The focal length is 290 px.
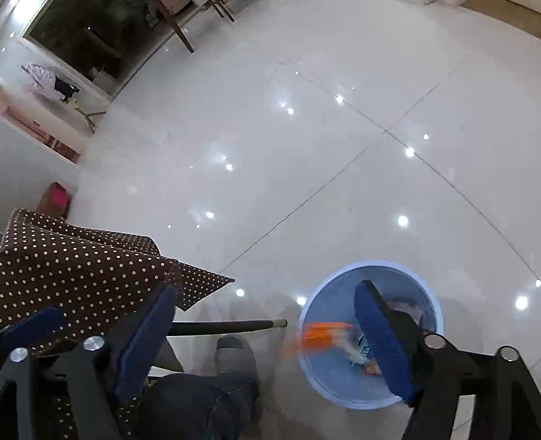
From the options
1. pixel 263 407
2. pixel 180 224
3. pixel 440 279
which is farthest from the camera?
pixel 180 224

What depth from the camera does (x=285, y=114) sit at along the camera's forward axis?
118.7 centimetres

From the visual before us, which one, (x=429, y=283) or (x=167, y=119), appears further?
(x=167, y=119)

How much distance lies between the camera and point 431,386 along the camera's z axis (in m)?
0.057

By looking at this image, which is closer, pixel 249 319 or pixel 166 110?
pixel 249 319

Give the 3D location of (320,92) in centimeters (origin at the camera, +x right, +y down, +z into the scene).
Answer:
(21.4, -54.3, 112.3)

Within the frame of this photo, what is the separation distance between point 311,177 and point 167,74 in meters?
2.427

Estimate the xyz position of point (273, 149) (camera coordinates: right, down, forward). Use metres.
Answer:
(0.012, -0.285, 1.133)

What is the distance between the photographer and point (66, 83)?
315.8 centimetres

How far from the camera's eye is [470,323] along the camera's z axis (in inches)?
20.44

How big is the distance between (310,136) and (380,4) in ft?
3.258

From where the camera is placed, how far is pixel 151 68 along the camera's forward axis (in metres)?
3.146

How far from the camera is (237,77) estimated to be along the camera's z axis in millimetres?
1600

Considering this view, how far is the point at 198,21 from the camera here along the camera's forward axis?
3.032m

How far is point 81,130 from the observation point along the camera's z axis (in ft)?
11.672

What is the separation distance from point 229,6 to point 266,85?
2.126 metres

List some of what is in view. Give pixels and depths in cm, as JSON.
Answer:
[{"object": "orange packet", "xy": [317, 335], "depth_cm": 48.5}, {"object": "bin", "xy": [324, 388], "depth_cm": 39.5}, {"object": "shoe", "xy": [236, 356], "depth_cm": 75.5}]

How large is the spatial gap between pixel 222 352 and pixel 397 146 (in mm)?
823
